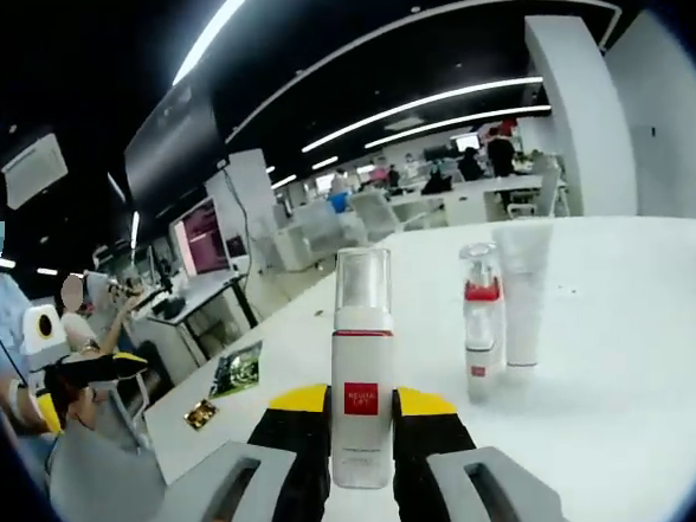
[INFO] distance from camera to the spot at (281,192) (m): 5.06
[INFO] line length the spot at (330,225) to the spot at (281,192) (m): 2.74
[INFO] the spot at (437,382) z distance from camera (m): 0.28
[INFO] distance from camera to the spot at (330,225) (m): 2.85
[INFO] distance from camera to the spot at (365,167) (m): 5.12
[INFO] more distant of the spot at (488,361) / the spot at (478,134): spot at (478,134)
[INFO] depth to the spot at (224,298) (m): 1.86
